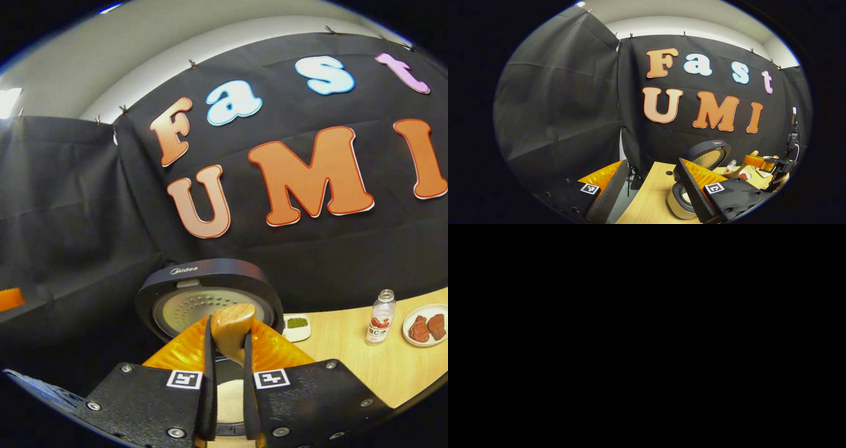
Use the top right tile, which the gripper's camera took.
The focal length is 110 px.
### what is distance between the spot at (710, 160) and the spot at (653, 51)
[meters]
1.019 meters

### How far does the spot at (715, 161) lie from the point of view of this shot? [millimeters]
339 millimeters

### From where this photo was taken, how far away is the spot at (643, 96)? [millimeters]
909 millimeters

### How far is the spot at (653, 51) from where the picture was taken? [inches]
33.1 inches

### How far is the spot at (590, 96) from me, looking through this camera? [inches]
24.6 inches

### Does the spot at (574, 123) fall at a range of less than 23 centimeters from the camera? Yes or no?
No

